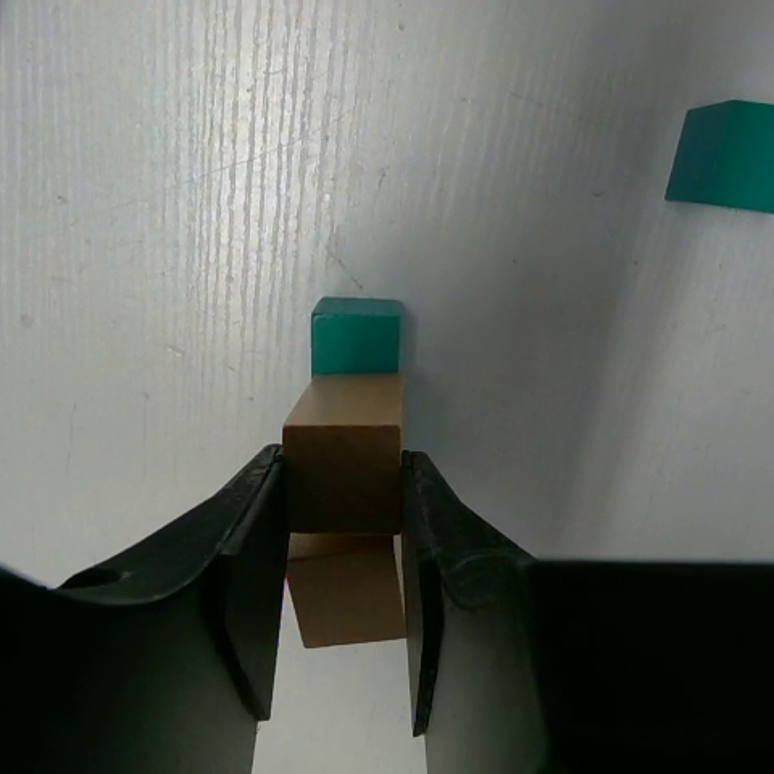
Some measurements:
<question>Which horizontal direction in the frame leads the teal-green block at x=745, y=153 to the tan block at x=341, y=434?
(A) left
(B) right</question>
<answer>(A)</answer>
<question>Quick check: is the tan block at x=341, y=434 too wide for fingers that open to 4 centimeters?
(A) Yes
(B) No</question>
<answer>(B)</answer>
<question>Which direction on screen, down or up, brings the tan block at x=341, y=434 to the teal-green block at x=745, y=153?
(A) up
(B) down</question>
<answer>(A)</answer>
